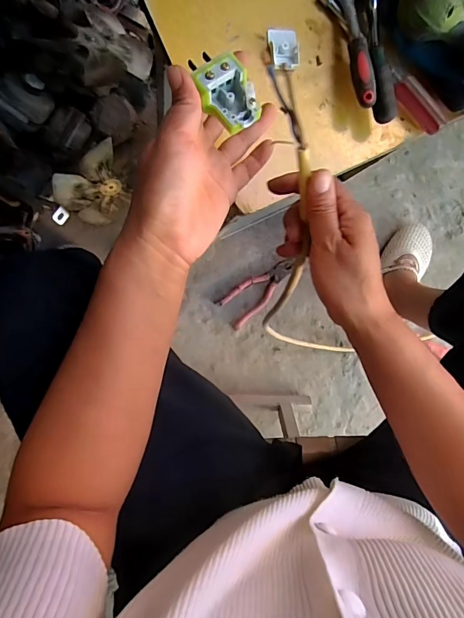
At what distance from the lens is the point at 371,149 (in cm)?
41.0

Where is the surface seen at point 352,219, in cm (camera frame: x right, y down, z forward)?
(9.0, -6.7, 29.8)

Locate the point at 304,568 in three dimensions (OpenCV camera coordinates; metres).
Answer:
(0.044, 0.157, 0.241)

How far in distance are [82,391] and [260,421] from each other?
605 mm

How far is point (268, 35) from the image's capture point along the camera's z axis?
0.385 m

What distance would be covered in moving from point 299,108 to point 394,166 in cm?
57.8

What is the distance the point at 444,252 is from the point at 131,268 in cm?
85.6

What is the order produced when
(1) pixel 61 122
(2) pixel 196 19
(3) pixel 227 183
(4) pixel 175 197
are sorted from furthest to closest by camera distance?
(1) pixel 61 122 → (2) pixel 196 19 → (3) pixel 227 183 → (4) pixel 175 197

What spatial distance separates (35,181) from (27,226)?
0.253 ft

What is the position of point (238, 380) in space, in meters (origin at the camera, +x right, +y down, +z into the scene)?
(0.013, 0.148, 0.825)

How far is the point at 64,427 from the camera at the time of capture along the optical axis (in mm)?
268

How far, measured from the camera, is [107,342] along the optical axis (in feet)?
0.876

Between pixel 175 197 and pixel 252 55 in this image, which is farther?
pixel 252 55

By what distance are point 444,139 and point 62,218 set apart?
2.680ft

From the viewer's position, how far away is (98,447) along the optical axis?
10.63 inches

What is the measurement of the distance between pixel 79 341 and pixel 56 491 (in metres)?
0.101

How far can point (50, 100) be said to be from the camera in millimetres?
677

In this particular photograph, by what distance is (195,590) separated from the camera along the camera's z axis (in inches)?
8.34

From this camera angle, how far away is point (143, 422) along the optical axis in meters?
0.299

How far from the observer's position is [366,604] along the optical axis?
0.676 ft

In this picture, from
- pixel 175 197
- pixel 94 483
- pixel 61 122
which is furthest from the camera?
pixel 61 122

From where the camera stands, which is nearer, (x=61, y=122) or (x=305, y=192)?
(x=305, y=192)
